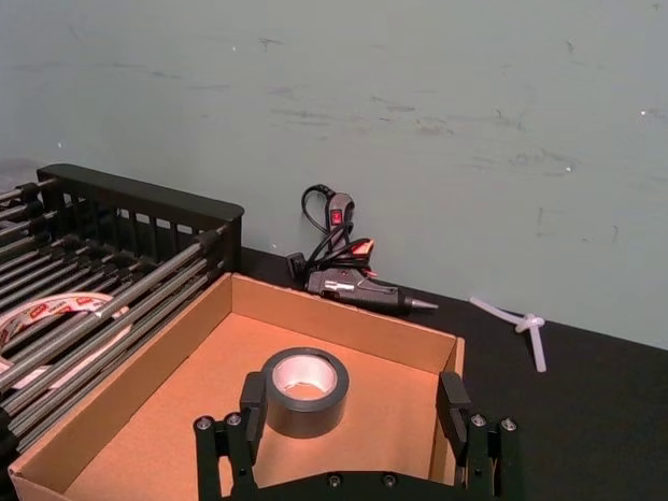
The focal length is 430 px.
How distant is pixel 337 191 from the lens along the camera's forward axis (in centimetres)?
42.3

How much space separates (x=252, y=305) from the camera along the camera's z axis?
0.367 meters

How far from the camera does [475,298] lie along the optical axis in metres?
0.425

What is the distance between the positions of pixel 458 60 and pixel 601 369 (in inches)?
11.28

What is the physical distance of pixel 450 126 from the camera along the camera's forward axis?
0.363 m

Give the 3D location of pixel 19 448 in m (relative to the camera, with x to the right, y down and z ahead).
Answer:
(-0.154, 0.098, 0.206)

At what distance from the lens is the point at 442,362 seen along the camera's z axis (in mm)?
327

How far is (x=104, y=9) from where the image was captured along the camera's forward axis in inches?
16.87

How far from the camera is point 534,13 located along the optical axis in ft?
1.025

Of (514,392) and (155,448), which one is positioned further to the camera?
(514,392)

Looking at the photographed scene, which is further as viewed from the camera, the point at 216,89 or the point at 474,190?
the point at 216,89

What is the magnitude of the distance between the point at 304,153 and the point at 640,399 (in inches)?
14.06

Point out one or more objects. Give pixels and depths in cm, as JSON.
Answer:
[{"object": "tray", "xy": [346, 332], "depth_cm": 34.6}]

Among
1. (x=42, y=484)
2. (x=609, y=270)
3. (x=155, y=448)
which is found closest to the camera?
(x=42, y=484)

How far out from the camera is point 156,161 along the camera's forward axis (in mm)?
483

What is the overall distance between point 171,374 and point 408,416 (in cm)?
17.2

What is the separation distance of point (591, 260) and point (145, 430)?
0.379m

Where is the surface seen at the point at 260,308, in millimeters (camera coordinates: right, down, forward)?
(-63, 50, 364)
